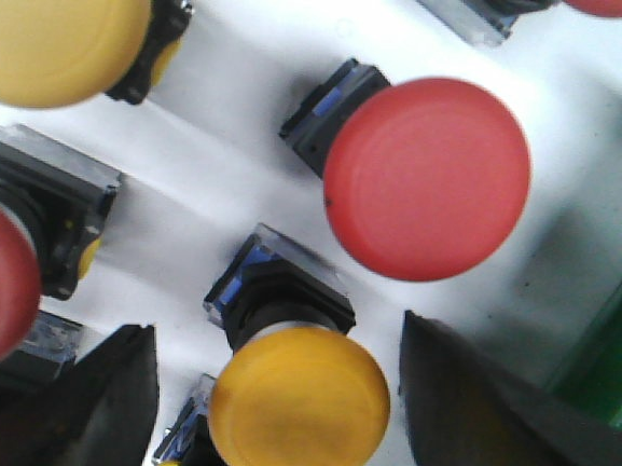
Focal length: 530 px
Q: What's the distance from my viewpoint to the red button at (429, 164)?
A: Close to 9.4 centimetres.
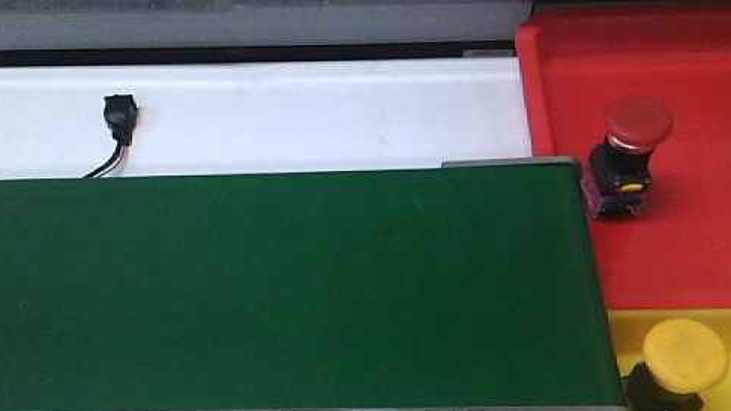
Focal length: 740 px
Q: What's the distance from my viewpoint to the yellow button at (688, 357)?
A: Close to 34.3 centimetres.
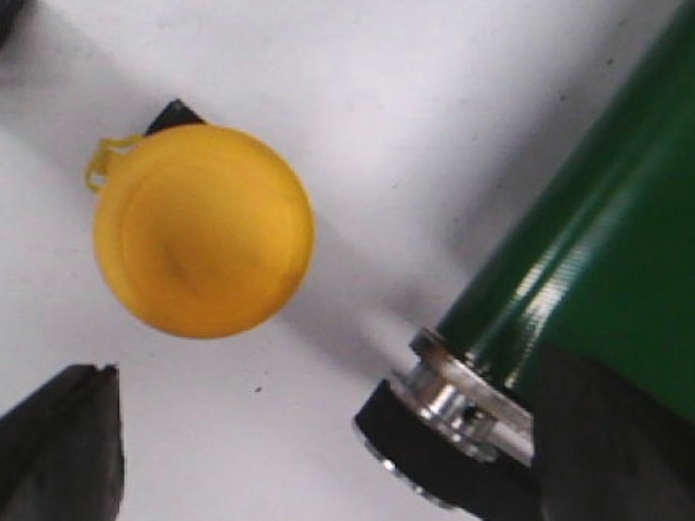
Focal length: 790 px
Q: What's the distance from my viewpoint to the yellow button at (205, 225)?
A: Close to 13.6 centimetres.
